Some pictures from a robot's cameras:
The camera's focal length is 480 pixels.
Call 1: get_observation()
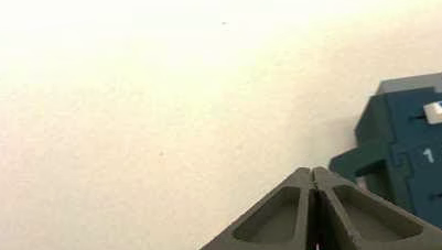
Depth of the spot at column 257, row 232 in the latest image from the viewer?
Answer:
9.6 cm, roughly.
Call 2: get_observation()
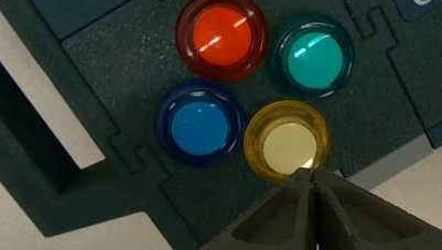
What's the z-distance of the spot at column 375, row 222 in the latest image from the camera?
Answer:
9.7 cm, roughly.
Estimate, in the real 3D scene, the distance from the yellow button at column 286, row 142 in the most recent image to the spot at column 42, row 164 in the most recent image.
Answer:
That's roughly 8.9 cm.
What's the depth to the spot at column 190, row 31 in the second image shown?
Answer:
Maybe 16.2 cm.
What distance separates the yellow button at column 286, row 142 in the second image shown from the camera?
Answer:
17.4 cm.
